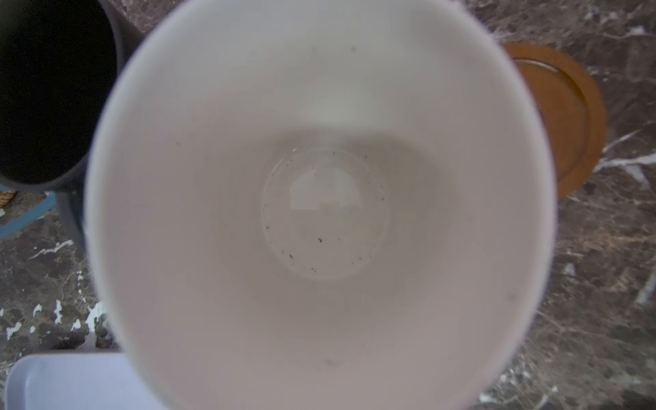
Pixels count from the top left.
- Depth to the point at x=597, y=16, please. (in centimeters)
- 16.7 centimeters or so.
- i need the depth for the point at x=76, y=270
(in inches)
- 8.6 inches from the camera.
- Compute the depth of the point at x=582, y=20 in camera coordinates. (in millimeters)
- I'd estimate 168 millimeters.
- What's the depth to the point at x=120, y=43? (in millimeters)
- Estimated at 92 millimeters.
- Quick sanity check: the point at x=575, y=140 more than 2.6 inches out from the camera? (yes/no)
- yes
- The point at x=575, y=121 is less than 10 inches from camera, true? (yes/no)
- yes
